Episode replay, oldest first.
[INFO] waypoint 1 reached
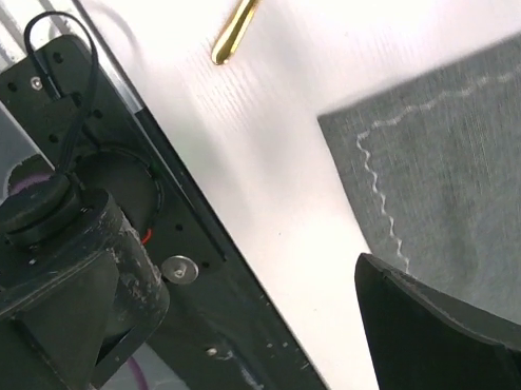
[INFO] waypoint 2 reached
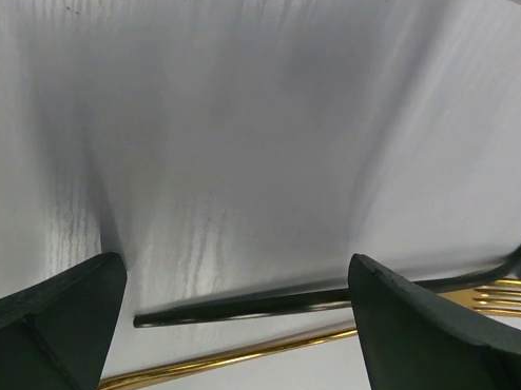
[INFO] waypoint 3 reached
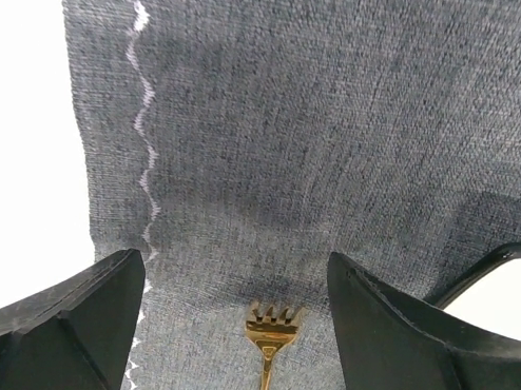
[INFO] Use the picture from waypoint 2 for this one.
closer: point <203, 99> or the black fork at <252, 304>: point <203, 99>
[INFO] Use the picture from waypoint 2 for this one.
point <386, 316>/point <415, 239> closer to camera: point <386, 316>
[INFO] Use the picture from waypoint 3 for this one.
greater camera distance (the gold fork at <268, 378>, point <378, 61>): gold fork at <268, 378>
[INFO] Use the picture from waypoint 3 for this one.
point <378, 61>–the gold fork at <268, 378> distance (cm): 16.5
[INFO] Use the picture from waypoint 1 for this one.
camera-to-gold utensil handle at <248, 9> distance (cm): 24.2
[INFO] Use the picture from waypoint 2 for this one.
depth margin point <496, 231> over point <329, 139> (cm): 3.1
